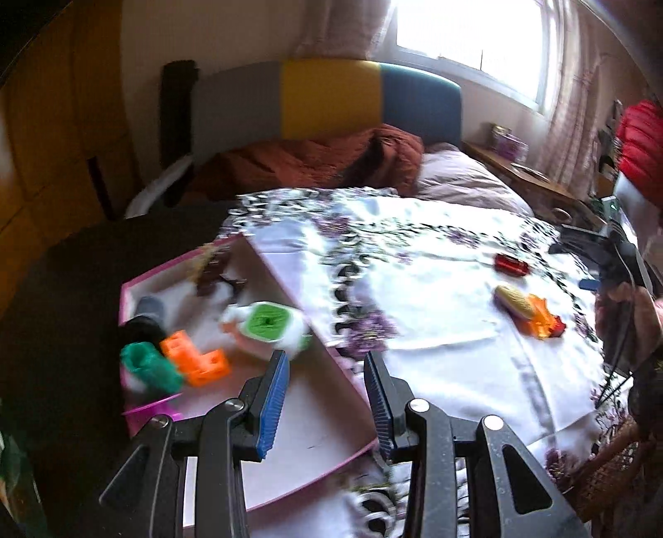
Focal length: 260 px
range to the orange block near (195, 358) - 7.2 inches.
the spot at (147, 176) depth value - 41.7 inches.
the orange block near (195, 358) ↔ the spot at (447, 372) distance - 9.0 inches.
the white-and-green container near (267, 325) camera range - 8.0 inches.
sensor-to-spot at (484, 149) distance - 39.3 inches.
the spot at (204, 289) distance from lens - 10.3 inches.
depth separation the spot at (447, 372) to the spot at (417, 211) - 8.9 inches.
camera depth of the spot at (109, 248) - 14.6 inches.
